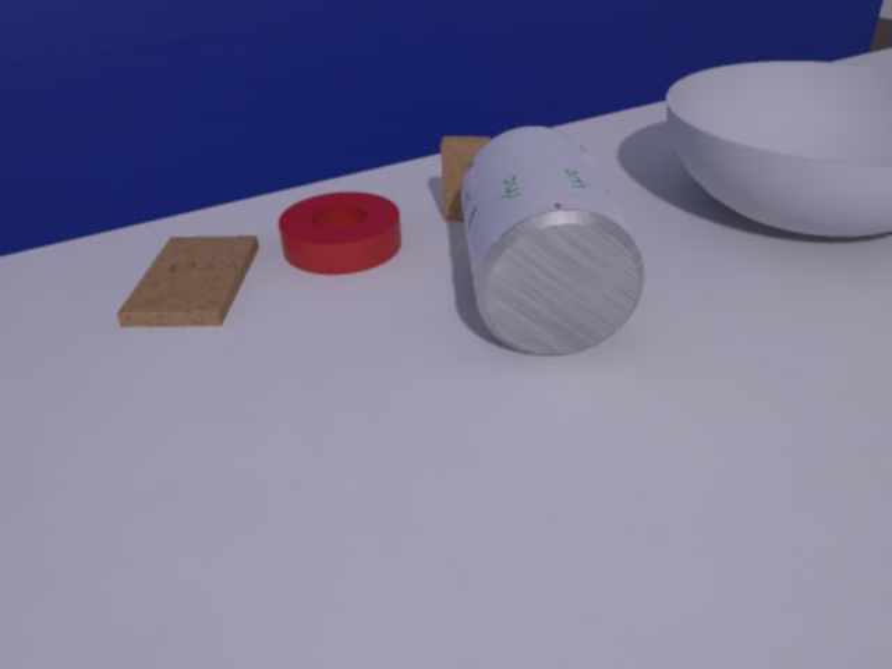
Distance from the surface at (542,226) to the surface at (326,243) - 14.6 centimeters
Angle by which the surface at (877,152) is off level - 43°
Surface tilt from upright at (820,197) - 22°
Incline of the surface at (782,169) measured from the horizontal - 82°
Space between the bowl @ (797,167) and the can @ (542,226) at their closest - 6.1 centimeters
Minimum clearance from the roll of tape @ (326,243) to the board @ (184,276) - 1.5 centimeters
